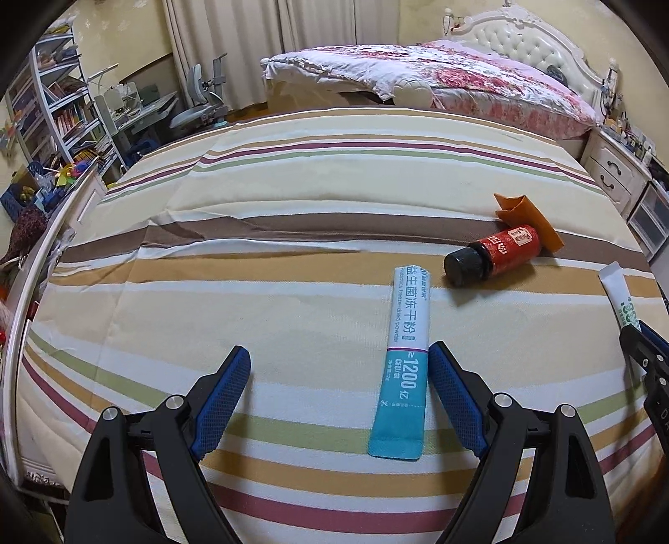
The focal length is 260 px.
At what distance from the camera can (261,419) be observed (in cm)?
10.4

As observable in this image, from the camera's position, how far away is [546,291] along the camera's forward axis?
0.415ft

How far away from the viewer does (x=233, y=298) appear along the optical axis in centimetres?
14.4

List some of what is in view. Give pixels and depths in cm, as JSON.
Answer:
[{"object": "black cap", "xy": [463, 267], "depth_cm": 12.4}, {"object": "folded orange wrapper", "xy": [529, 216], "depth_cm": 13.1}, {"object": "chair", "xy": [200, 102], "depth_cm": 149.2}]

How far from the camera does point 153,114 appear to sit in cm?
119.8

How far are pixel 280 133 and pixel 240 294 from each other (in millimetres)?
234

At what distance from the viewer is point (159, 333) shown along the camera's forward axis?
133 mm

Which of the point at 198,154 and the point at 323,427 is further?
the point at 198,154

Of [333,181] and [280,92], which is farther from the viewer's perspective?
[280,92]

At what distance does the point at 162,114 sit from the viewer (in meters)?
1.25

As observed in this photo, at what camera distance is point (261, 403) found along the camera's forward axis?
109mm

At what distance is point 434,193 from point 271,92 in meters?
2.04

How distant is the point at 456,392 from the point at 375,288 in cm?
7.4

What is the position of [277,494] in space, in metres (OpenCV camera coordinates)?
(-0.027, 0.095, 0.083)

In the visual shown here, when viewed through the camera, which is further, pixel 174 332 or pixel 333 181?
pixel 333 181

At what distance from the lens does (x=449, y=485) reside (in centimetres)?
7.9

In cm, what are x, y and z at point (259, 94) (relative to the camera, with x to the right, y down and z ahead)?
(-81.8, -196.2, 207.9)

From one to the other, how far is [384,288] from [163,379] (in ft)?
0.46
